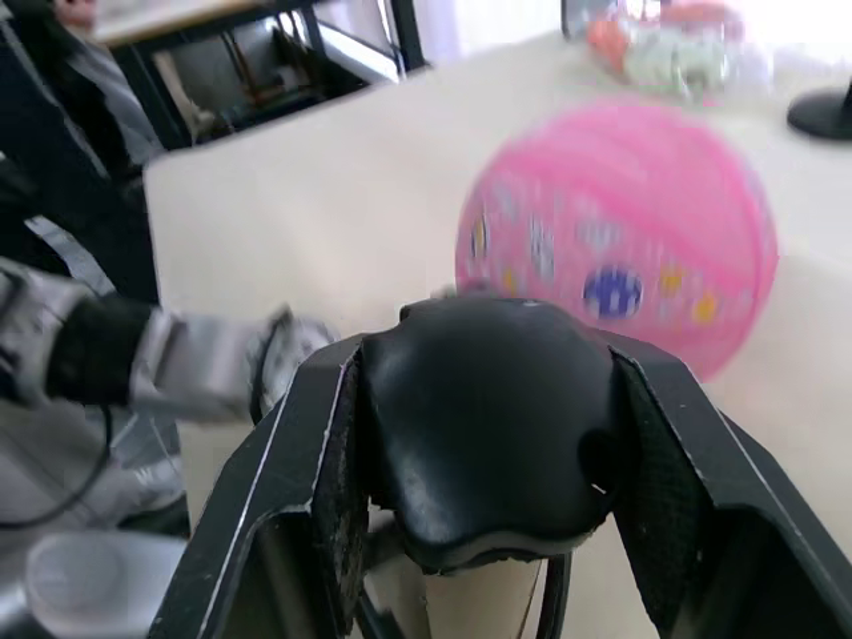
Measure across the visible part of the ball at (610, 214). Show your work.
Real span ≈ 15.4 cm
Edge pixels: (488, 168), (773, 276)
Span in the image = sqrt((773 - 488)^2 + (276 - 168)^2) = 305 px
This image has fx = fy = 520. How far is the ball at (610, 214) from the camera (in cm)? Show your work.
Distance from the camera = focal length * real span / span in the image = 520 * 15.4 / 305 = 26.3 cm
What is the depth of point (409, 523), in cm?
6.6
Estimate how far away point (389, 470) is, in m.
0.070
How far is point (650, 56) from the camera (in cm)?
59.3
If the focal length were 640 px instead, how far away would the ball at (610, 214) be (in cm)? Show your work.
Distance from the camera = focal length * real span / span in the image = 640 * 15.4 / 305 = 32.3 cm
